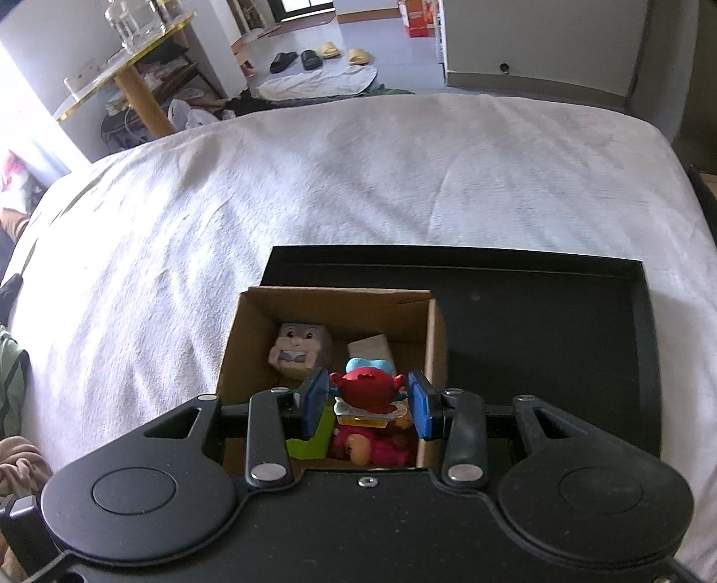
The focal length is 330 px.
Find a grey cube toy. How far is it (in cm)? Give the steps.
Pixel: (299, 347)
Edges: (295, 380), (304, 323)
Span in pixels = sqrt((304 - 295)^2 + (380 - 323)^2) = 58 px
Actual span ≈ 5.1 cm
Depth = focal length * actual span / span in pixels = 330 * 5.1 / 58 = 29.0 cm
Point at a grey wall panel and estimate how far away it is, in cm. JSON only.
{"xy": [537, 40], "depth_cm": 97.5}
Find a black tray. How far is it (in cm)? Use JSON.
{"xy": [559, 323], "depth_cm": 29.2}
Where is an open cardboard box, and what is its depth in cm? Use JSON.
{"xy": [331, 302], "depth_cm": 25.9}
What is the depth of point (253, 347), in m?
0.269
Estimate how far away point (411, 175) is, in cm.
43.1
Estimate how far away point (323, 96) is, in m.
1.374
